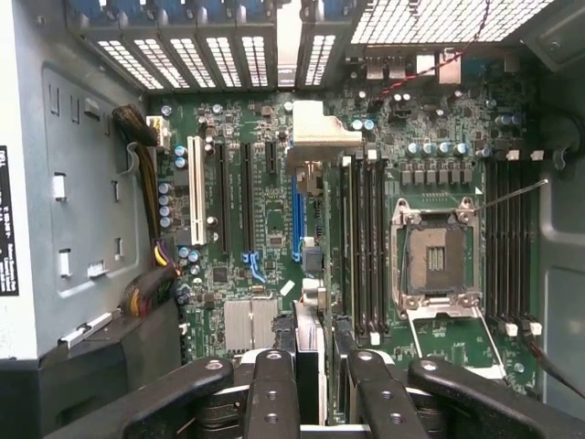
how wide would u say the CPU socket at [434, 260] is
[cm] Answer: Best guess: 7.6 cm.
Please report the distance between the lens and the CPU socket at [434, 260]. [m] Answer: Roughly 0.303 m.
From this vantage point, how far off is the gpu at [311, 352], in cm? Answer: It's 12.4 cm away.
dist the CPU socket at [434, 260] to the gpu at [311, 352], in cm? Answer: Somewhere around 21.3 cm.
